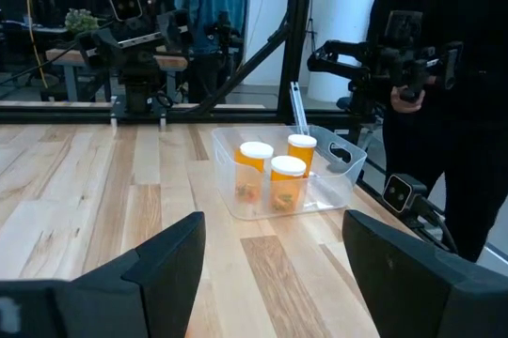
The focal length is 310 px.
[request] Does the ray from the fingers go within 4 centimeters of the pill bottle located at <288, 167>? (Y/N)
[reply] N
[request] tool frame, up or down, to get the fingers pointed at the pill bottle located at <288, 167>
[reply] For pointing at the pill bottle located at <288, 167>, the required vertical shift in the gripper's own frame is down.
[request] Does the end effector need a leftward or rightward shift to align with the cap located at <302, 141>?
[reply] The cap located at <302, 141> is positioned to the gripper's right.
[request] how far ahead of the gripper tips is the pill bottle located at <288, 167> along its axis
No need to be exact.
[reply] Depth-wise, along the approach, the pill bottle located at <288, 167> lies in front of the fingers by 28 centimeters.
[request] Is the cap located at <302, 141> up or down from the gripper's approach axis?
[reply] To aim directly at the cap located at <302, 141>, the end effector must shift, in its own frame, down.
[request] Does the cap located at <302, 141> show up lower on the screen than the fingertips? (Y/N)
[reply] N.
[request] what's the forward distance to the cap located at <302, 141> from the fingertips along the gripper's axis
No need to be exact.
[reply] The remaining forward travel before the fingers are even with the cap located at <302, 141> is 33 centimeters.
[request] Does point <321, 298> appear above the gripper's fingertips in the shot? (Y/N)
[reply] N.
